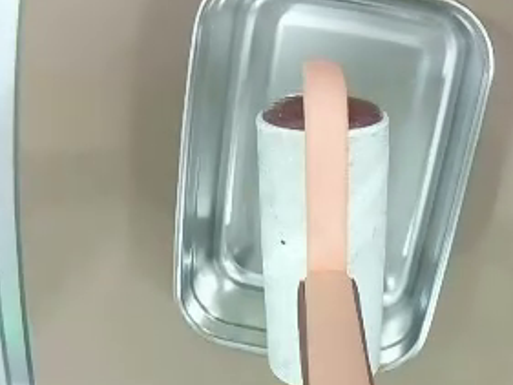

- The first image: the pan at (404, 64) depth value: 0.319 m
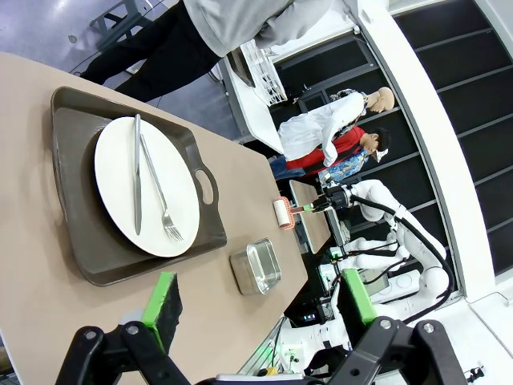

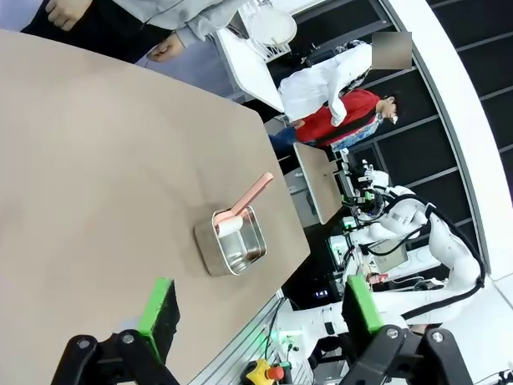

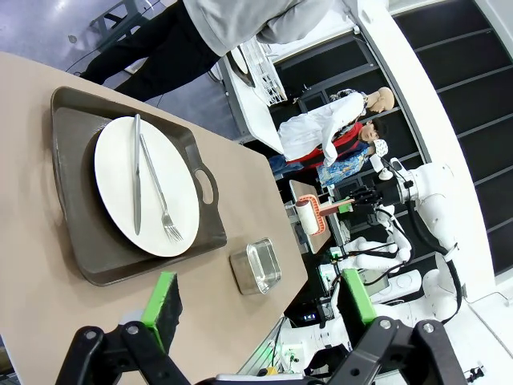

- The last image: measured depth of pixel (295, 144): 2.008 m
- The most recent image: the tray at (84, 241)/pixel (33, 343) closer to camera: pixel (33, 343)
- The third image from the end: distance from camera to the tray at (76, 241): 0.322 m
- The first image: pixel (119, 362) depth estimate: 0.415 m
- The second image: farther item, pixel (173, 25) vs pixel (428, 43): pixel (428, 43)
